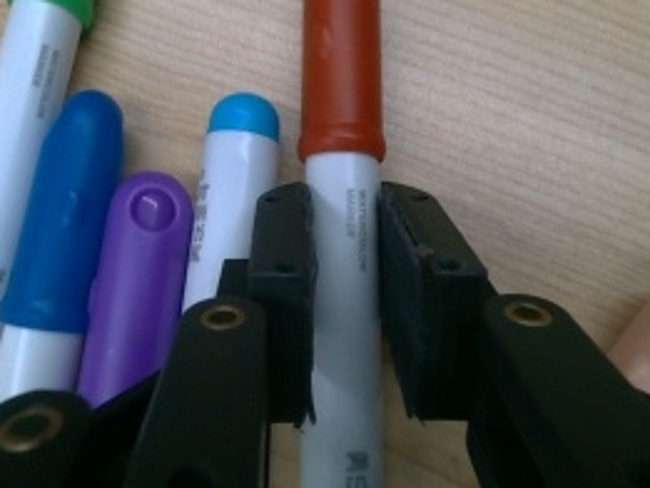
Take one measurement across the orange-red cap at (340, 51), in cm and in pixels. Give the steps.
Physical size ≈ 1.3 cm
Opposite edges: (302, 51), (379, 51)
Size in pixels = 379 − 302 = 77 px
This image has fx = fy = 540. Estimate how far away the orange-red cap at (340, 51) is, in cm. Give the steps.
Distance = focal length × physical size ÷ size in pixels = 540 × 1.3 ÷ 77 = 9.1 cm
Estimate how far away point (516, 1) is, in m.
0.122
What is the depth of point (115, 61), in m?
0.123
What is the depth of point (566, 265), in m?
0.110
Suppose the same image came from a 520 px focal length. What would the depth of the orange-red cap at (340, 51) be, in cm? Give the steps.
Distance = focal length × physical size ÷ size in pixels = 520 × 1.3 ÷ 77 = 8.8 cm
